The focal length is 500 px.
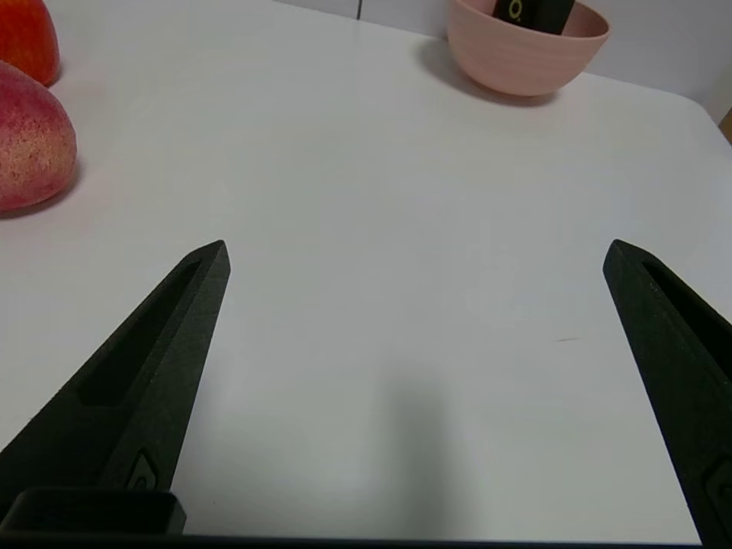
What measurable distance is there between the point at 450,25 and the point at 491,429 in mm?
372

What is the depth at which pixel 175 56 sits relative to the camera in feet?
1.387

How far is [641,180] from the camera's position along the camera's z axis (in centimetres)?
39.4

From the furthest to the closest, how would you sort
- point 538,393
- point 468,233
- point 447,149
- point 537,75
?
point 537,75 → point 447,149 → point 468,233 → point 538,393

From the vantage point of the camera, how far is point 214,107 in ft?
1.229

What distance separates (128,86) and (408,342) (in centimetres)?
29.9

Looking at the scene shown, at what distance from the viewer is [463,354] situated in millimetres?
245

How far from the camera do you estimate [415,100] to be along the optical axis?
432 mm

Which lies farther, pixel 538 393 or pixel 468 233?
pixel 468 233

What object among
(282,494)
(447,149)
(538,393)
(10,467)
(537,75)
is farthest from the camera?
(537,75)

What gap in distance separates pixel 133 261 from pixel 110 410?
0.205m

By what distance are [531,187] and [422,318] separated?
0.165 metres

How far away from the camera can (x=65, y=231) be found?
0.868 feet

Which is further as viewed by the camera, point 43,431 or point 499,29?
point 499,29

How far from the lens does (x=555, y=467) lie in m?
0.209

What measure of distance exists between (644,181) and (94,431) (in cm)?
42.8

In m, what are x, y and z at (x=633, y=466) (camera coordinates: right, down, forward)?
(0.118, 0.085, 0.214)

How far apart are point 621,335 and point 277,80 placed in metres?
0.328

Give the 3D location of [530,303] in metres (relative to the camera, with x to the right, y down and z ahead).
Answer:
(0.092, 0.016, 0.277)

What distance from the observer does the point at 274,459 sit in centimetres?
19.5

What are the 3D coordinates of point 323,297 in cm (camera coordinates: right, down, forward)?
(-2.2, 1.2, 25.8)

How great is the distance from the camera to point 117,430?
69mm
